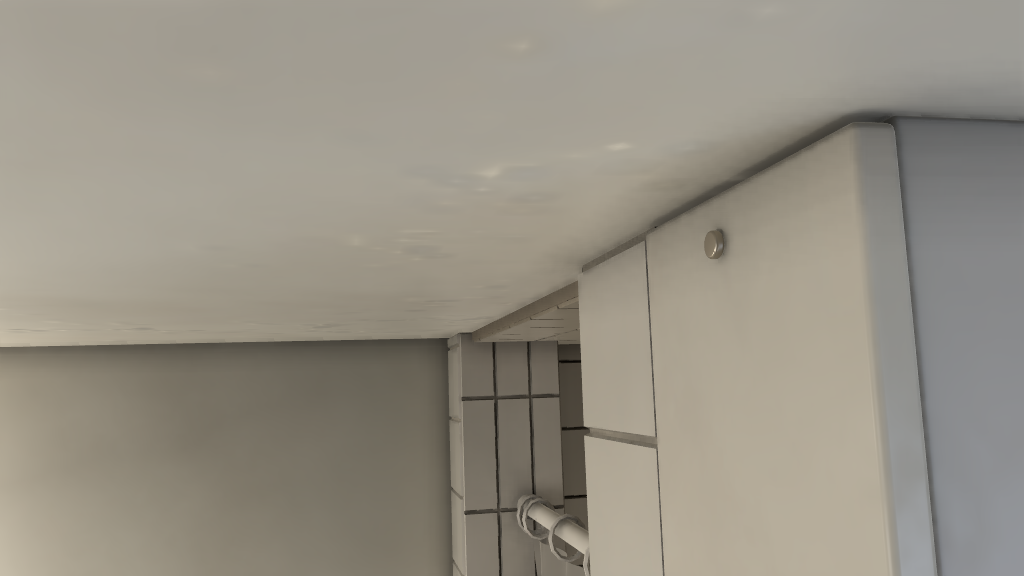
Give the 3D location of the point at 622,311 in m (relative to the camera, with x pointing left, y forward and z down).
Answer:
(-0.063, 0.454, 0.013)

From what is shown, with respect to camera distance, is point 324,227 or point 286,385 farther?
point 286,385

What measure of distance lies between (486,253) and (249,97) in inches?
10.77

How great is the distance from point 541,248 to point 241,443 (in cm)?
87.3

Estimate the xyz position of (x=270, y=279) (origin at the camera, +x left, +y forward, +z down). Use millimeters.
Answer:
(171, 562, -6)

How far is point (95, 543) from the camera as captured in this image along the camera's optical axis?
1.135 m

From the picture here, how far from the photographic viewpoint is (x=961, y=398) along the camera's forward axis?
0.240m

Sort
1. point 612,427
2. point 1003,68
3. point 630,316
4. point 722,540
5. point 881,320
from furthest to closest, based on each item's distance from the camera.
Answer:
point 612,427 → point 630,316 → point 722,540 → point 881,320 → point 1003,68

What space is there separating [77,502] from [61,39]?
3.773 ft

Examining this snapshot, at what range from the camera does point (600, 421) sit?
496 mm

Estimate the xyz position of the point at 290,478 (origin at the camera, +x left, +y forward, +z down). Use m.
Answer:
(0.335, 1.198, 0.288)

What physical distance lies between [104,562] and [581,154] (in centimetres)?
113.6

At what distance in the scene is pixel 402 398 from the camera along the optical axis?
124.7 centimetres

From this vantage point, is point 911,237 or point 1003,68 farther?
point 911,237

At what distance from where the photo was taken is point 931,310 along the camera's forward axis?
9.53 inches

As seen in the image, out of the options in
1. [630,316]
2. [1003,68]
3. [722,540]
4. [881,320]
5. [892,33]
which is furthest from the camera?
[630,316]

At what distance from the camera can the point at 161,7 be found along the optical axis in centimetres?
16.6

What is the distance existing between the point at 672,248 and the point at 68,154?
0.830 ft

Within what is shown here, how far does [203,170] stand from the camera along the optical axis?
28.6cm

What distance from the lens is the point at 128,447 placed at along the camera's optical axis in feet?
3.804

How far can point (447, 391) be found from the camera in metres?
1.262

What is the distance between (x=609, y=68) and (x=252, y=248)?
29.2 cm

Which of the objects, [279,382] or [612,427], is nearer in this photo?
[612,427]
